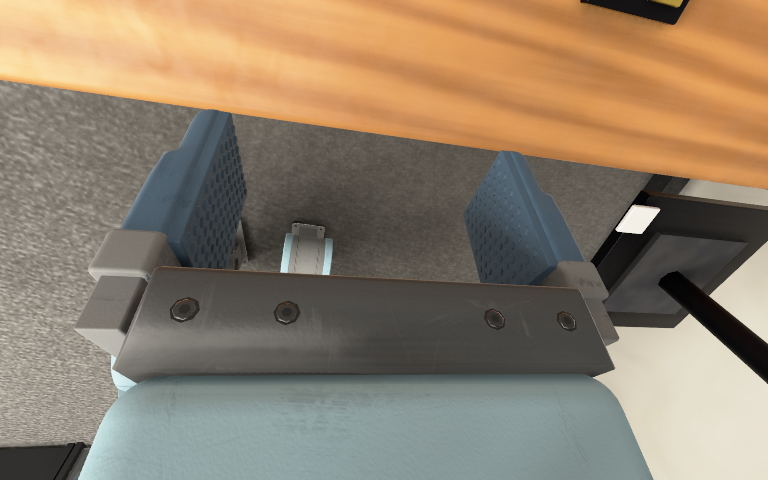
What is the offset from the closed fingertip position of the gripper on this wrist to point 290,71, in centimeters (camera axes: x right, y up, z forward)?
(-8.3, 13.3, 17.9)

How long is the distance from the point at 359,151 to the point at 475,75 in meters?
0.83

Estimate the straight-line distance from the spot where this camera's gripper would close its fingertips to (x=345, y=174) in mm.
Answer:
1074

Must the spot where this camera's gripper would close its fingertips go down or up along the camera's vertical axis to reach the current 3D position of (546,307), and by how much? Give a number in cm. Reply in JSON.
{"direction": "down", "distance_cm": 4.2}

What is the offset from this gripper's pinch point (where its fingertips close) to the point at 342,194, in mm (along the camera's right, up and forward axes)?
(-150, 144, 1092)

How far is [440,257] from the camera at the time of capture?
4.806 ft

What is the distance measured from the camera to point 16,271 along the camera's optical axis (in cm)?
126.6

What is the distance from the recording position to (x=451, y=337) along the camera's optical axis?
2.57 inches

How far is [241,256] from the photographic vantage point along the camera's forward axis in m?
1.29

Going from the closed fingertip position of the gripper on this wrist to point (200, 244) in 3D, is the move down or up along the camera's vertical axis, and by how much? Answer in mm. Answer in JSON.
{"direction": "down", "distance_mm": 28}

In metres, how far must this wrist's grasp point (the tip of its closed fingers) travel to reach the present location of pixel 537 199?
0.06

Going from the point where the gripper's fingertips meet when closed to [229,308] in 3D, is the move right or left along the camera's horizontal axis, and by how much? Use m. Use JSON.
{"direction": "left", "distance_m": 0.022}

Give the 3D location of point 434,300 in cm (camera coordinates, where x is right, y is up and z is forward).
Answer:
(1.1, -1.3, 7.0)

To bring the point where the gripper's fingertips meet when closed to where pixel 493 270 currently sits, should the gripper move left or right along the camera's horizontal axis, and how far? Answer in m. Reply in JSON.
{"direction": "right", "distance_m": 0.047}

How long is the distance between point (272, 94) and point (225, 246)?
0.26 m

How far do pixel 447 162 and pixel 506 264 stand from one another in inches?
44.59

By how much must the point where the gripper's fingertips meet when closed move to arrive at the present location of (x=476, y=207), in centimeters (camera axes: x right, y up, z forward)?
(4.6, -1.3, 1.0)

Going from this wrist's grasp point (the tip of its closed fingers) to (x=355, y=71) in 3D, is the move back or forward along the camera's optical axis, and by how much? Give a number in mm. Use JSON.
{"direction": "forward", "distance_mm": 185}

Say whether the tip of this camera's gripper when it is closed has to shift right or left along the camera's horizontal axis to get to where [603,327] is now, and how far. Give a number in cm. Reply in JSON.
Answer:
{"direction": "right", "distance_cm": 6.2}

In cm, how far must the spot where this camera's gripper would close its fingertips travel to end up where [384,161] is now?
106.3
